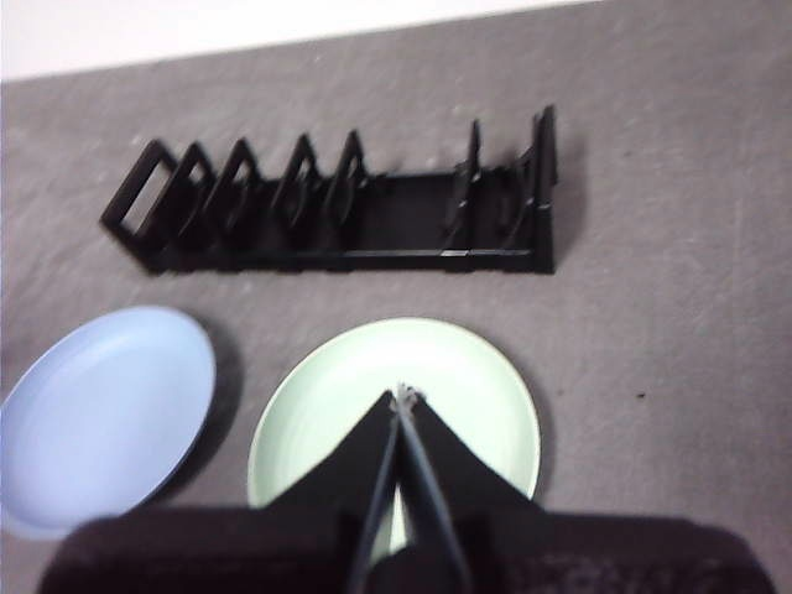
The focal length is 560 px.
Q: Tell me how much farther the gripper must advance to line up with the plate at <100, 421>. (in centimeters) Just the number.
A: 28.4
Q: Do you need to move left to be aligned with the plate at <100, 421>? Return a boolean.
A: True
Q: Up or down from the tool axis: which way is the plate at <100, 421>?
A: down
